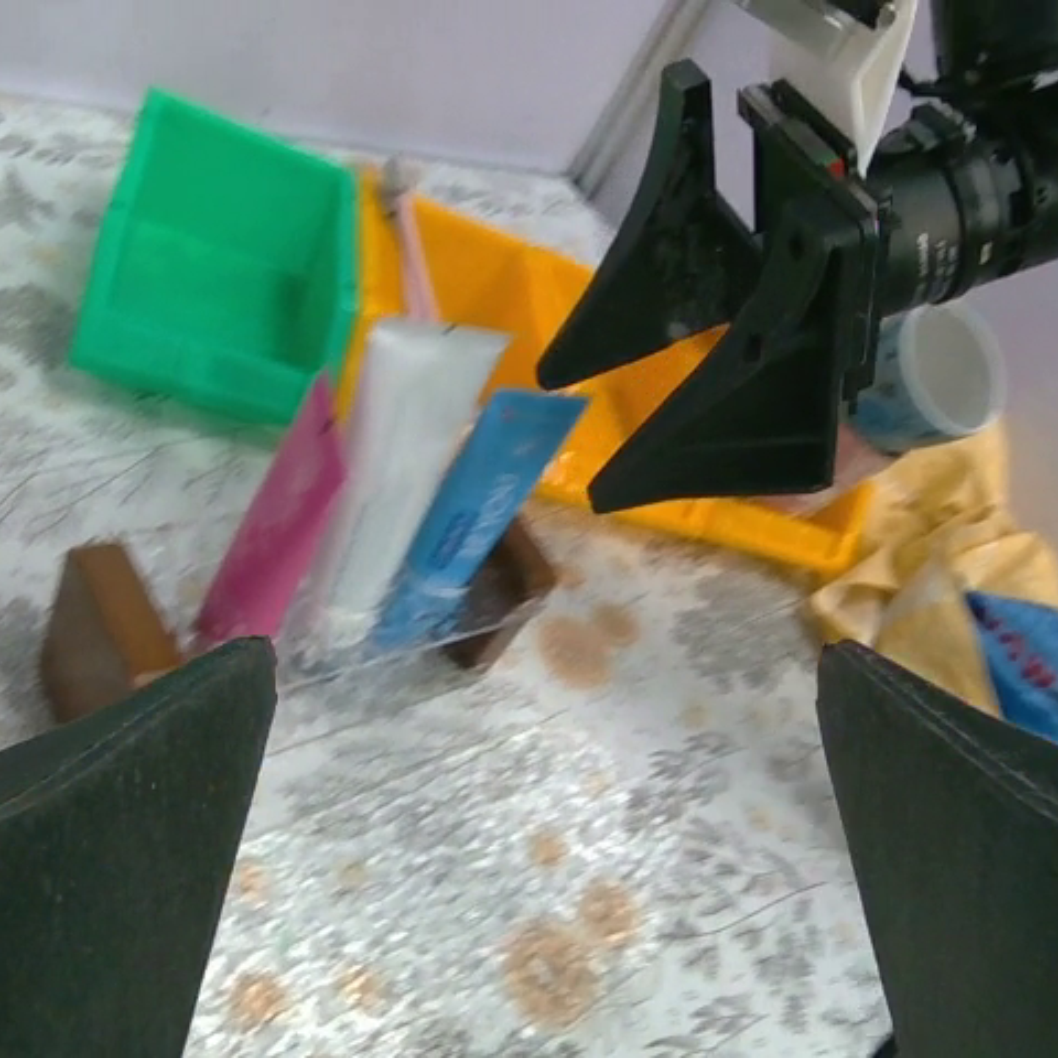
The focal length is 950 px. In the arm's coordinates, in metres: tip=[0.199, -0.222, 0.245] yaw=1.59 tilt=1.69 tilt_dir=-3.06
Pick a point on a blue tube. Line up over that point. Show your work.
Blue tube: at (483, 508)
Spot straight below the gripper: below the image
Error right in the image ≈ 0.035 m
Error up in the image ≈ 0.184 m
Image right, in the arm's axes = (cos(yaw), sin(yaw)) = (cos(1.59), sin(1.59)) = (-0.019, 1.000)
Image up, in the arm's axes = (-sin(yaw), cos(yaw)) = (-1.000, -0.019)
Move = error right × image right + error up × image up = 0.035 × (-0.019, 1.000) + 0.184 × (-1.000, -0.019) = (-0.185, 0.032) m
Target = tip + move = (0.199, -0.222) + (-0.185, 0.032) = (0.014, -0.190) m
Distance to move = √((-0.185)² + 0.032²) = 0.188 m
Lined up before the move (within 0.02 m)? 0.188 ≥ 0.02, so no
